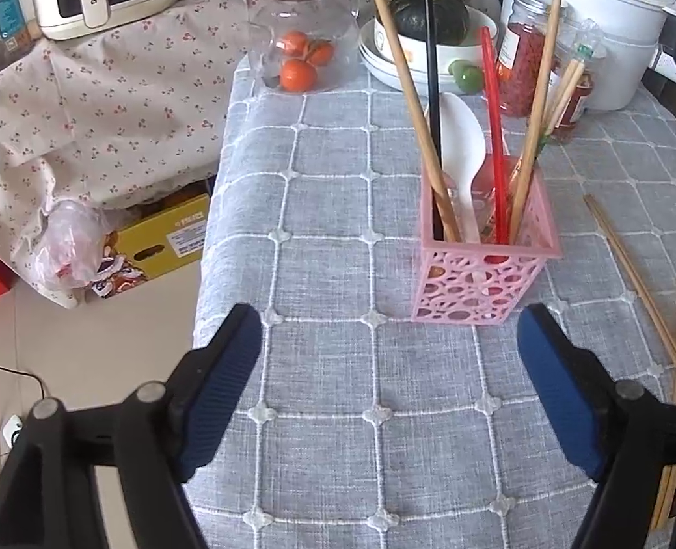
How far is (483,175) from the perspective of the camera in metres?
0.228

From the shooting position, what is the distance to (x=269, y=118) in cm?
39.6

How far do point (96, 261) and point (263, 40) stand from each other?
1.190ft

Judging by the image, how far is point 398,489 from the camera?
21.3cm

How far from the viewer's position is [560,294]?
278 millimetres

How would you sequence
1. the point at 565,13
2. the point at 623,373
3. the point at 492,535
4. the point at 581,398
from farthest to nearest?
the point at 565,13, the point at 623,373, the point at 492,535, the point at 581,398

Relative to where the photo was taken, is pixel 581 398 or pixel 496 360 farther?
pixel 496 360

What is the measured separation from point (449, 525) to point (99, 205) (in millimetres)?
549

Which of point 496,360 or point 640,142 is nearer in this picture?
point 496,360

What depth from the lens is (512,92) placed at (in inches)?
14.69

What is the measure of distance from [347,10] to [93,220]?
1.424 ft

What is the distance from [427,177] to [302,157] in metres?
0.181

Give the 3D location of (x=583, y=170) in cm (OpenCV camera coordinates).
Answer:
(25.4, -10.1, 34.9)

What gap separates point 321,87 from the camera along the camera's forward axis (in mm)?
426

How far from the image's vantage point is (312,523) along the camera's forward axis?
7.99 inches

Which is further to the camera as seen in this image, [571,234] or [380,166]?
[380,166]

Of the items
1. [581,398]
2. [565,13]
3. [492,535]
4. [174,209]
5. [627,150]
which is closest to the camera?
[581,398]

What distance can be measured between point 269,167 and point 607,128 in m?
0.401

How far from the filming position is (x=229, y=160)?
0.390 meters

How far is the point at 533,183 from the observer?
0.216m

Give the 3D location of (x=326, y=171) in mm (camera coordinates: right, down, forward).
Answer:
(-11, -93, 354)

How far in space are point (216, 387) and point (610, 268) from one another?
1.074 ft

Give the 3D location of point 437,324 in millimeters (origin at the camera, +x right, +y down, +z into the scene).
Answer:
(69, 36, 275)
